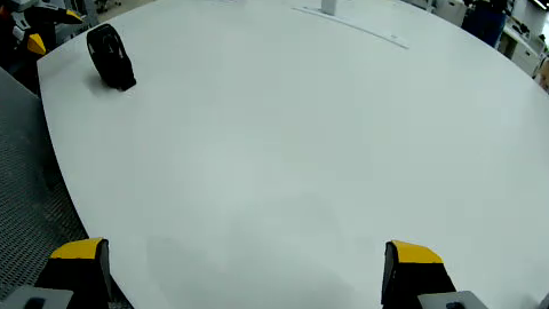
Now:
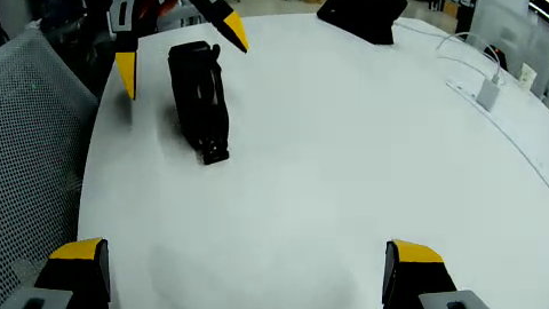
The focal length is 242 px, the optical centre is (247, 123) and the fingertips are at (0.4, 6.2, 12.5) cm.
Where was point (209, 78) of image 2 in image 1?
[114, 39]
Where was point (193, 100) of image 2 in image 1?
[108, 54]
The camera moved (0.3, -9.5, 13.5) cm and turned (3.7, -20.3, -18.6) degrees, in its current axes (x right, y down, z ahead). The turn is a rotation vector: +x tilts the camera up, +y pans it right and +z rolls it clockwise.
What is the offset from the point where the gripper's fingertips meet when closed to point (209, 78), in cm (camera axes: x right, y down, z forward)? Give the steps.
In image 1: (114, 39)
Lens distortion: too large to triangulate
Depth ≈ 20.9 cm
Right of the camera = (x − centre x) × depth / focal length = (209 − 247) × 20.9 / 242 = -3.3 cm
Down from the camera = (y − centre y) × depth / focal length = (78 − 123) × 20.9 / 242 = -3.9 cm
From the fingertips = (right, down, depth) − fingertips = (-3.3, -3.9, 20.9) − (0.4, 6.2, 12.5) = (-3.7, -10.1, 8.4) cm
If I closed now, would that point be between the fingertips? no
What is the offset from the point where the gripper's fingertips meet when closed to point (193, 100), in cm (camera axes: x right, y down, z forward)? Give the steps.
In image 1: (108, 54)
Lens distortion: too large to triangulate
Depth ≈ 20.9 cm
Right of the camera = (x − centre x) × depth / focal length = (193 − 247) × 20.9 / 242 = -4.7 cm
Down from the camera = (y − centre y) × depth / focal length = (100 − 123) × 20.9 / 242 = -2.0 cm
From the fingertips = (right, down, depth) − fingertips = (-4.7, -2.0, 20.9) − (0.4, 6.2, 12.5) = (-5.1, -8.2, 8.4) cm
If I closed now, would that point be between the fingertips? no
